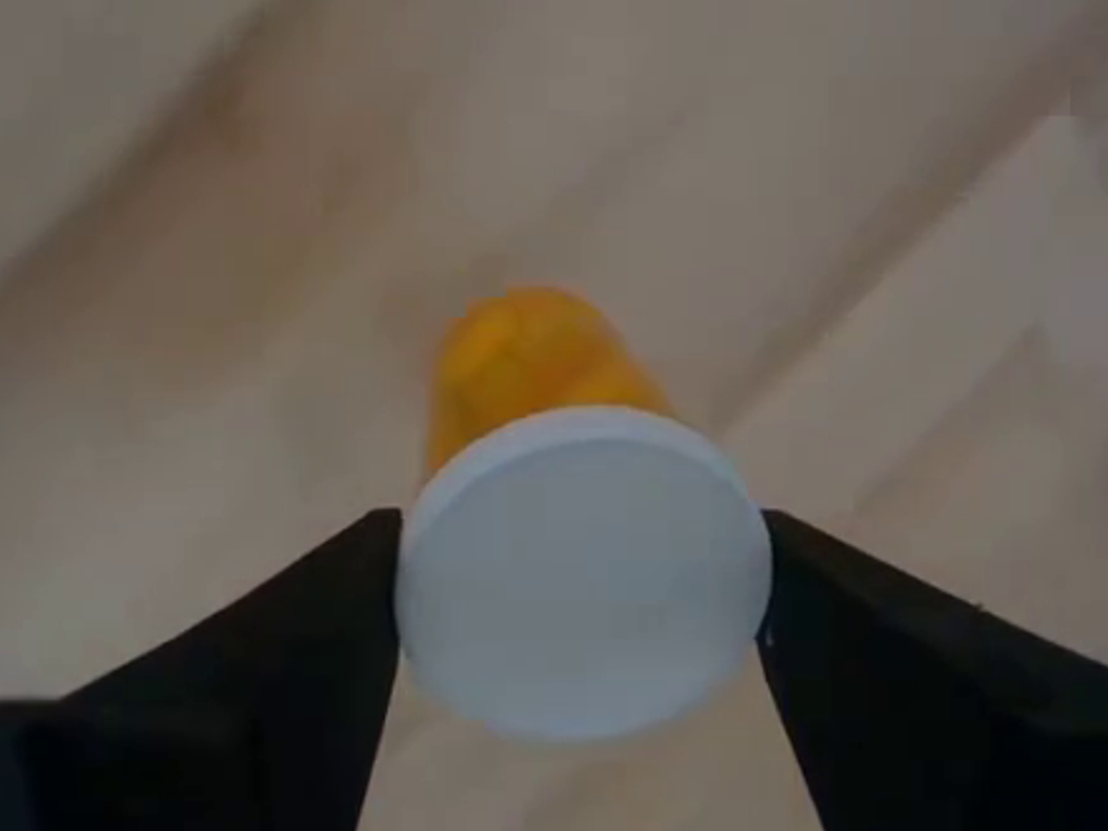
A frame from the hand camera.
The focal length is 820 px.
Width-wise, the white cap comes in at forty-two millimetres.
The white cap sits ninety-one millimetres from the camera.
